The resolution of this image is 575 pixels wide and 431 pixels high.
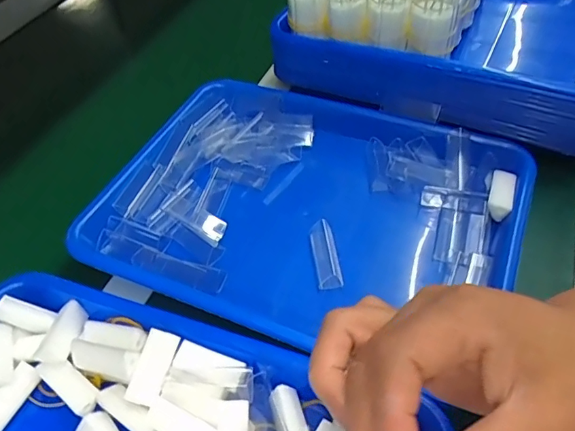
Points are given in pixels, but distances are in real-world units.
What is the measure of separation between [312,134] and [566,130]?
222 millimetres

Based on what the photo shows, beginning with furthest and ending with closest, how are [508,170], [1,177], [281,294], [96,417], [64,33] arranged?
[1,177] → [64,33] → [508,170] → [281,294] → [96,417]

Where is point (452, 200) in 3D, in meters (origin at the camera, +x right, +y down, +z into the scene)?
(0.141, -0.013, 0.410)

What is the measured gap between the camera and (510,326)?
0.177m

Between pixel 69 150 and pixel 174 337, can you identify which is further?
pixel 69 150

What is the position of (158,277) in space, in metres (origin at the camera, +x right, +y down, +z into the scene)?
(-0.095, 0.046, 0.354)

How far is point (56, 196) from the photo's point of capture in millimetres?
1748

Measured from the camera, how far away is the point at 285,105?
490mm

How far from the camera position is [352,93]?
0.481 m

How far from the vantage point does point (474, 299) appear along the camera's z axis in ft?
0.583

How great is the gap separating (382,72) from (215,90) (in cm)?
17.3

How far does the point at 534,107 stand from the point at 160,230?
1.093 feet

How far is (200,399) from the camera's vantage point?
300 millimetres

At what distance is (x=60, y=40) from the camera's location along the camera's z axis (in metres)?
1.493

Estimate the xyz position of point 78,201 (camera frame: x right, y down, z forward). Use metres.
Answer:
(-0.770, -0.051, 1.780)

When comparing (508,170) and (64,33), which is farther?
(64,33)

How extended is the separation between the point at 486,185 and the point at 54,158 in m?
1.652

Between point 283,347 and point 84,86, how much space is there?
1.541 meters

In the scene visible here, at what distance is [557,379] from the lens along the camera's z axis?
0.172 metres

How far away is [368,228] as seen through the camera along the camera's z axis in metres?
0.410

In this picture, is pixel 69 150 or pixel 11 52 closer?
pixel 11 52

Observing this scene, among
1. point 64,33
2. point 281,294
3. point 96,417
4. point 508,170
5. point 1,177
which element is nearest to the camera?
point 96,417

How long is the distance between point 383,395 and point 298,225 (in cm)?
25.8
